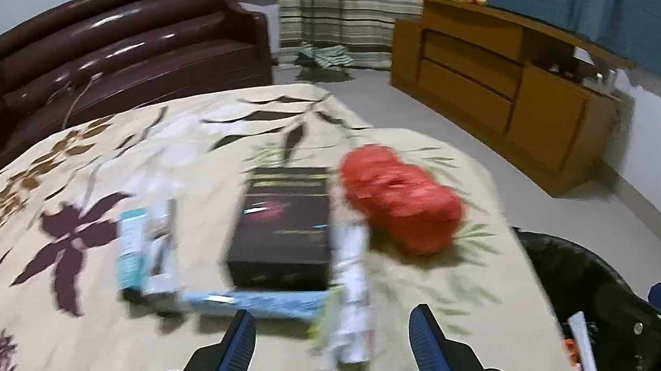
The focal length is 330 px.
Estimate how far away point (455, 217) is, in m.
0.169
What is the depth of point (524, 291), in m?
0.167
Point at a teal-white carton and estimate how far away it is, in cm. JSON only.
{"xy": [131, 253], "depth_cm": 17.2}
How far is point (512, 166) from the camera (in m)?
1.350
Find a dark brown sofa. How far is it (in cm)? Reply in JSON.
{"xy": [124, 52], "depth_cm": 153.7}
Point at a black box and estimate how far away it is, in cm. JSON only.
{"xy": [284, 227], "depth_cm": 17.7}
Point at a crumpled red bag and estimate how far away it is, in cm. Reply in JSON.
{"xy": [401, 204], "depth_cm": 17.2}
